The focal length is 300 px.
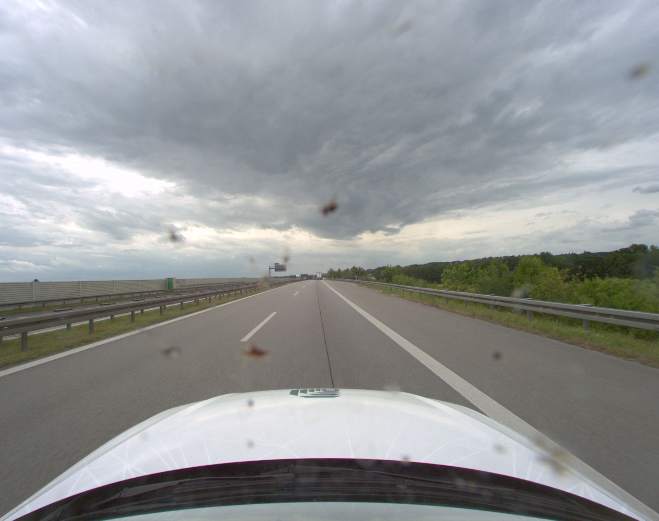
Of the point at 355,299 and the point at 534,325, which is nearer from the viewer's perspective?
the point at 534,325

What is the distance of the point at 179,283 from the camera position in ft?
161

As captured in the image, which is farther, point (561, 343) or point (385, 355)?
point (561, 343)

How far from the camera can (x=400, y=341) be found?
699 cm

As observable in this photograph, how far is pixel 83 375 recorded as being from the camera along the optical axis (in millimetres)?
4638

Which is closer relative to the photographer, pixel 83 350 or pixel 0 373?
pixel 0 373

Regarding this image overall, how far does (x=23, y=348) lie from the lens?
627 centimetres

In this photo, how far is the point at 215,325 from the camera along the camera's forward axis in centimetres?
968

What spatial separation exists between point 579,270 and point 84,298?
3635 centimetres

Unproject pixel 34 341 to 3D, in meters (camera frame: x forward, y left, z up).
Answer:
(7.37, 7.70, -2.08)

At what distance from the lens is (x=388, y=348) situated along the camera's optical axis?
20.7 feet

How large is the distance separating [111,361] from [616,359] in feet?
29.7

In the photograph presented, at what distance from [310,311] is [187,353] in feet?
24.7

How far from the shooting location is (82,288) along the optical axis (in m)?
28.9

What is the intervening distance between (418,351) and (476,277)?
21.3m

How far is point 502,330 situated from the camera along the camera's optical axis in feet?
27.3

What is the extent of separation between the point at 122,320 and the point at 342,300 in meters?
11.5

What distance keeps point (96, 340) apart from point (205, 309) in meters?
6.90

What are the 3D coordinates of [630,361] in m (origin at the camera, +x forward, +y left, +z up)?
(5.36, -5.00, -1.67)

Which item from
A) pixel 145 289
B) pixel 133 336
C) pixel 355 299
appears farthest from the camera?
pixel 145 289

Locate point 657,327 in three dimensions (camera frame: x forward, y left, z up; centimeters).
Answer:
(572, -577, -118)

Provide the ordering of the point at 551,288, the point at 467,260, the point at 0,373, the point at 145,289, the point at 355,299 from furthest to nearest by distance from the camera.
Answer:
the point at 145,289
the point at 467,260
the point at 355,299
the point at 551,288
the point at 0,373

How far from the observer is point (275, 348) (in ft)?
21.0
